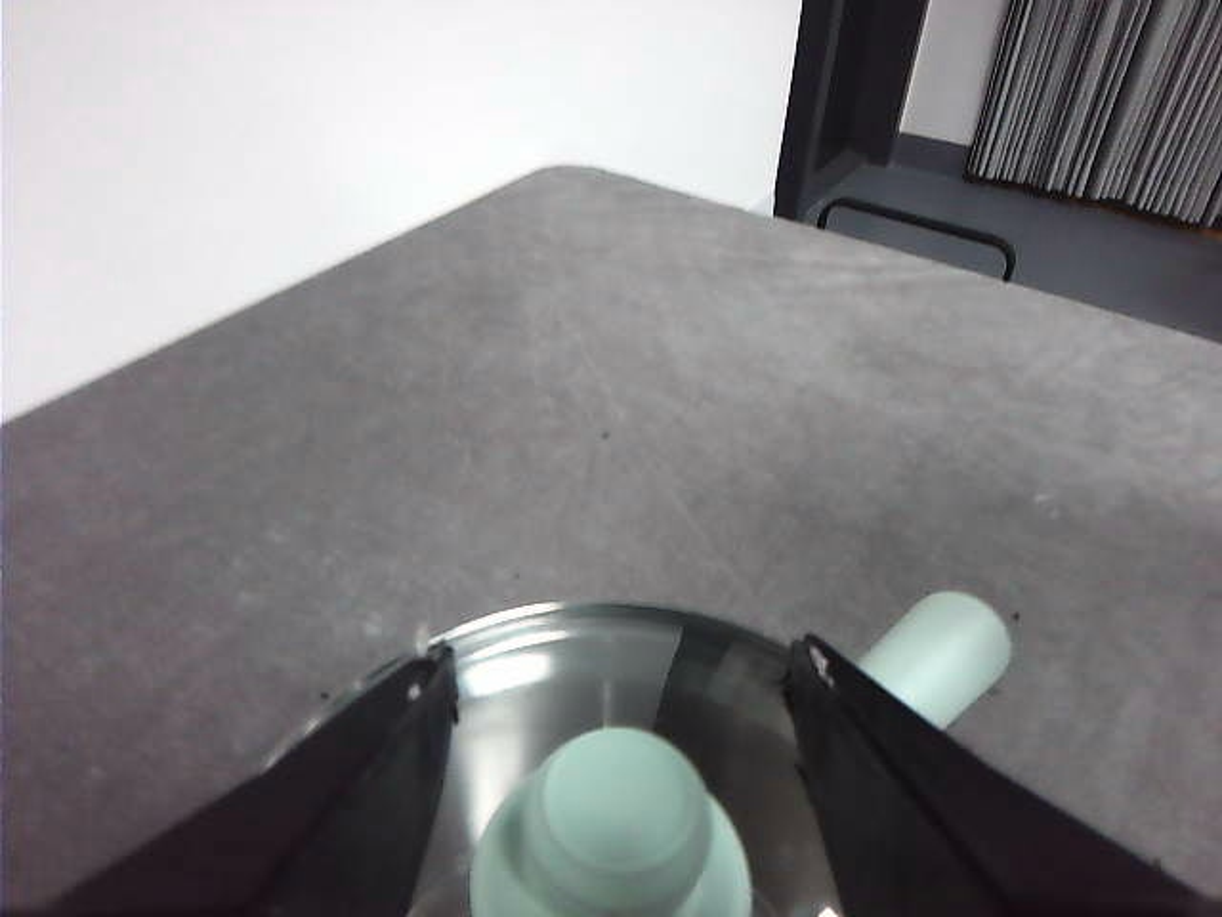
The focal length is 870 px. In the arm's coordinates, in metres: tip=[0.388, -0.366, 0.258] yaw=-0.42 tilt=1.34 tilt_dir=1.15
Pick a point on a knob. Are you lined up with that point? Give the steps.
Knob: at (611, 831)
Going straight down, the gripper lands at: (633, 818)
Error right in the image ≈ -0.004 m
Error up in the image ≈ -0.002 m
Image right, in the arm's axes = (cos(yaw), sin(yaw)) = (cos(-0.42), sin(-0.42)) = (0.913, -0.408)
Image up, in the arm's axes = (-sin(yaw), cos(yaw)) = (0.408, 0.913)
Move = error right * image right + error up * image up = -0.004 * (0.913, -0.408) + (-0.002) * (0.408, 0.913) = (-0.004, 0.000) m
Goal = tip + move = (0.388, -0.366) + (-0.004, 0.000) = (0.384, -0.366) m
Length of the move = sqrt((-0.004)^2 + 0.000^2) = 0.004 m
Lined up (within 0.02 m)? 0.004 < 0.02, so yes
